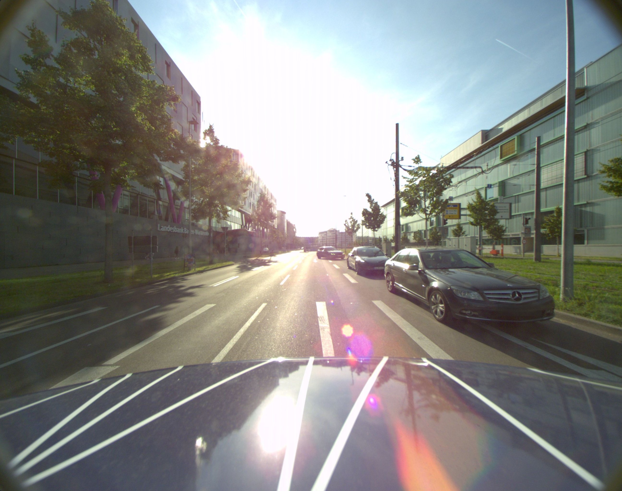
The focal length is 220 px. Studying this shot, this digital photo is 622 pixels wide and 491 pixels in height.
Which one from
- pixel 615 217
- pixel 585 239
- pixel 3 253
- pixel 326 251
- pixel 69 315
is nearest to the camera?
pixel 69 315

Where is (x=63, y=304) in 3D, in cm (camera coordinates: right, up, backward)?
(-763, -172, -669)

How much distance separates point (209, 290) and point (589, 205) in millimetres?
47922

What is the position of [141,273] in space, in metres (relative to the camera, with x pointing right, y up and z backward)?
(-10.74, -1.60, -13.77)

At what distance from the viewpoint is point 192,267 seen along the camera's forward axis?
48.5 feet

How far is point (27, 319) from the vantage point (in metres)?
5.60

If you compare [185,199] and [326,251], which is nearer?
[185,199]

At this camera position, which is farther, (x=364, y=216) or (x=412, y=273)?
(x=364, y=216)

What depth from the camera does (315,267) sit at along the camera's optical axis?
16671 millimetres

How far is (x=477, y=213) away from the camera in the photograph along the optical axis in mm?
21042

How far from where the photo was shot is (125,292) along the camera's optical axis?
28.0ft

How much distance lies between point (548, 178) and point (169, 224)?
5821 cm

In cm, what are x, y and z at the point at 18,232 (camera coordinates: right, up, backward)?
(-1975, 102, -1468)

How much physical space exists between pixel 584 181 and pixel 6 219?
198ft

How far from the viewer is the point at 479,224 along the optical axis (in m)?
21.7

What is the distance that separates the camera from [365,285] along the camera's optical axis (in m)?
8.83

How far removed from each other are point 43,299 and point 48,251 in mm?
14041

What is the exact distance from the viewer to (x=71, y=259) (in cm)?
1796

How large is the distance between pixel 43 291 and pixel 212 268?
849 cm

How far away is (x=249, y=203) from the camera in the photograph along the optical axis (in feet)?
220

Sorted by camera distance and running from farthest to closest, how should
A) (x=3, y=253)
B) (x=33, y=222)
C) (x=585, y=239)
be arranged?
(x=585, y=239), (x=33, y=222), (x=3, y=253)

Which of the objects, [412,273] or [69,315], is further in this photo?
[69,315]

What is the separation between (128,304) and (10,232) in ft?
52.3
